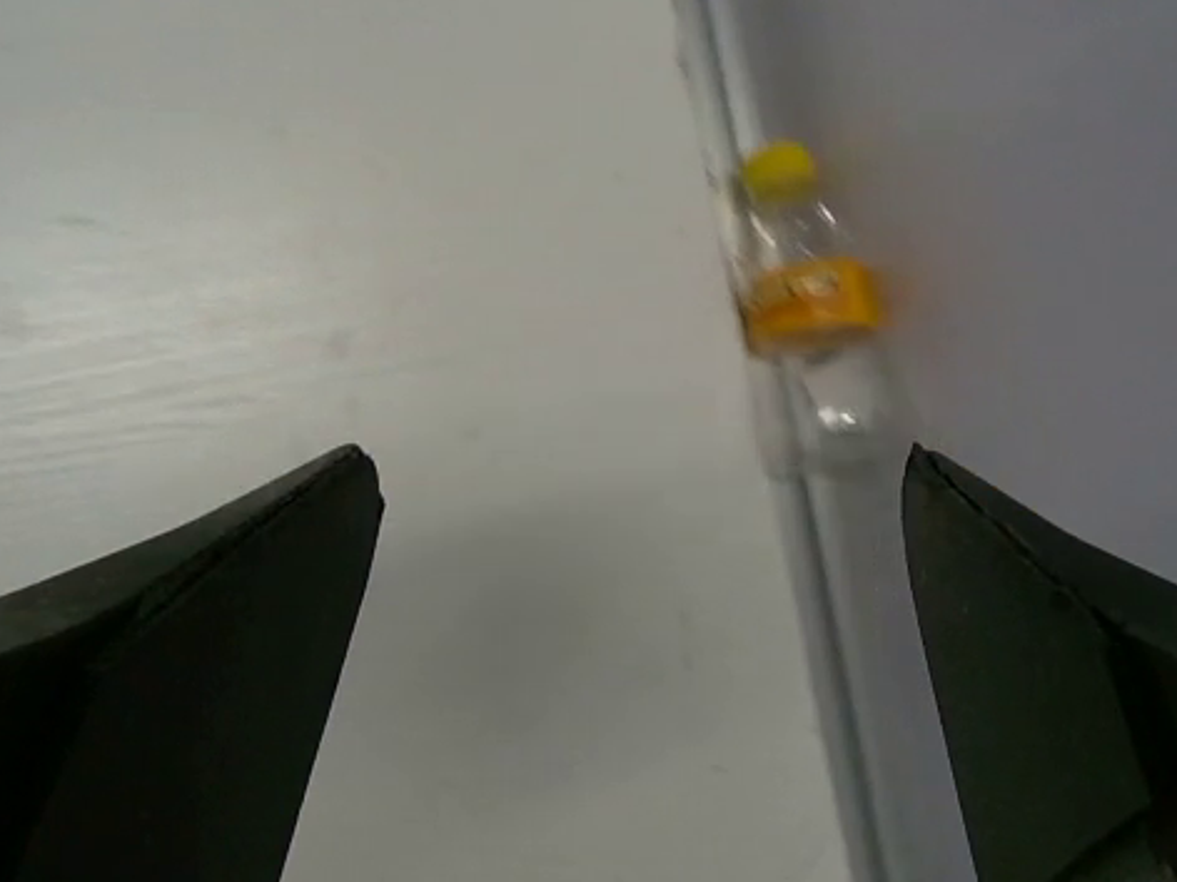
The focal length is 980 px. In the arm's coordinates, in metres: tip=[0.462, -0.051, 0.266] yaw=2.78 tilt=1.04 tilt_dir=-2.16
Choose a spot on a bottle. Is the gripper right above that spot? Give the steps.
Bottle: at (809, 307)
Where the gripper would land: (432, 468)
Gap right in the image ≈ 0.149 m
Gap up in the image ≈ 0.069 m
Image right, in the arm's axes = (cos(yaw), sin(yaw)) = (cos(2.78), sin(2.78)) = (-0.935, 0.354)
Image up, in the arm's axes = (-sin(yaw), cos(yaw)) = (-0.354, -0.935)
Move = gap right × image right + gap up × image up = 0.149 × (-0.935, 0.354) + 0.069 × (-0.354, -0.935) = (-0.164, -0.012) m
Target = tip + move = (0.462, -0.051) + (-0.164, -0.012) = (0.298, -0.063) m
Length of the move = √((-0.164)² + (-0.012)²) = 0.164 m
Lined up (within 0.02 m)? 0.164 ≥ 0.02, so no
